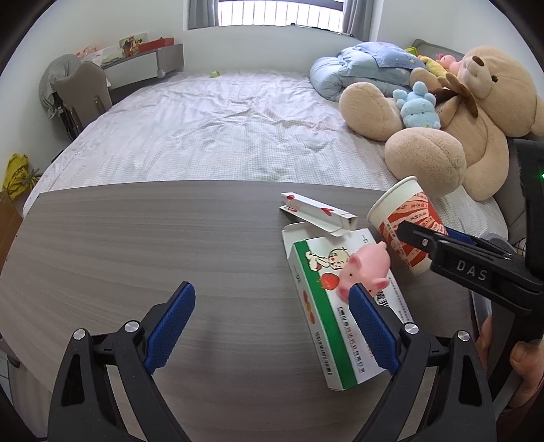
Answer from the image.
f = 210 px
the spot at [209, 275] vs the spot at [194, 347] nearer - the spot at [194, 347]
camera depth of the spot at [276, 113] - 64.7 centimeters
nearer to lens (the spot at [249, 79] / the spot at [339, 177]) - the spot at [339, 177]
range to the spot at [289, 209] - 22.3 centimeters
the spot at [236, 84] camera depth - 89.1 centimeters
